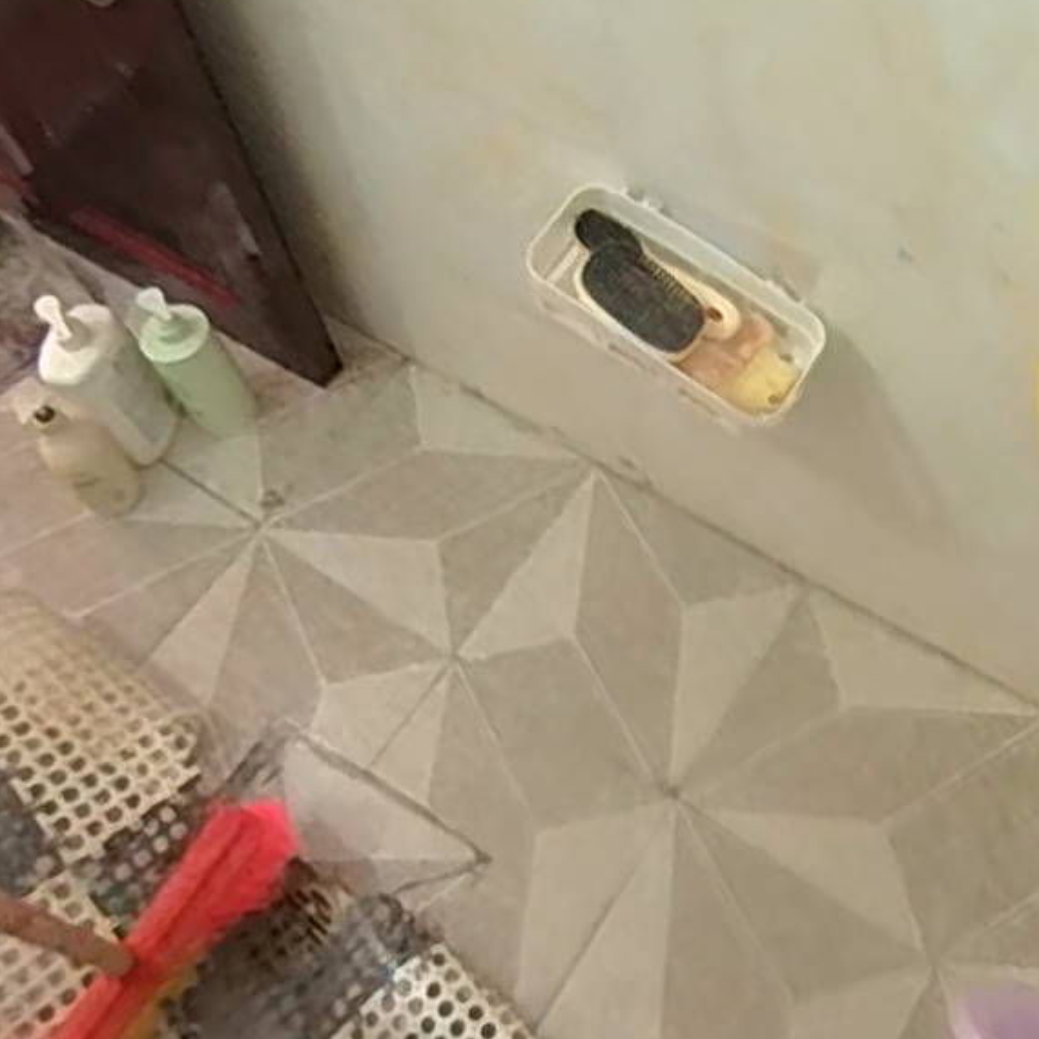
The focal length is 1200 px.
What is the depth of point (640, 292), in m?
1.006
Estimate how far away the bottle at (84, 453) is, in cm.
140.8
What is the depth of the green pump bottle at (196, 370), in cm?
144.5
